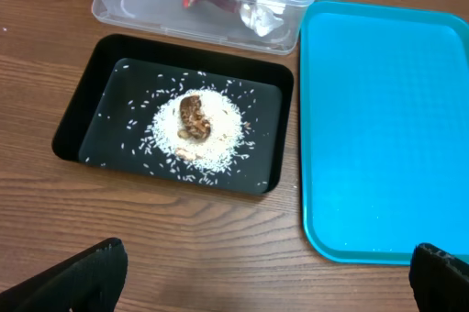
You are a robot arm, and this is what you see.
- How far ahead along the tool axis is the teal tray at [408, 179] from the TCP?
- approximately 281 millimetres
- L/R offset to the teal tray at [408, 179] from the tips?
- 192 millimetres right
